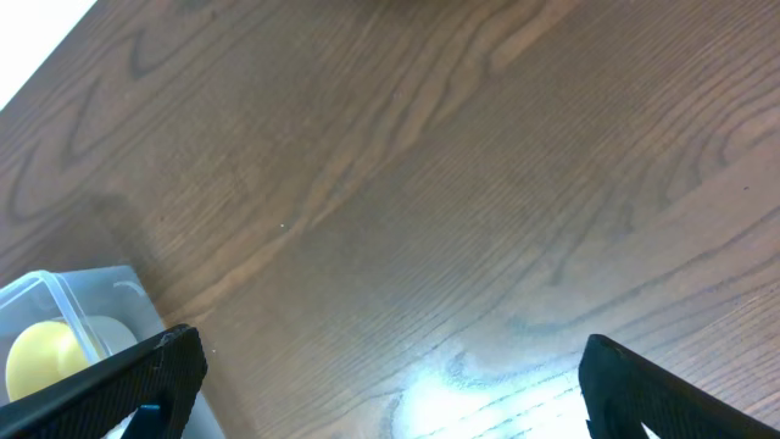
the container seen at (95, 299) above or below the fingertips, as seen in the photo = above
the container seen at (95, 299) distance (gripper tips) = 16 inches
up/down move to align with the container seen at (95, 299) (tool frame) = down: 6 inches
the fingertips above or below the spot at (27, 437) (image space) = above
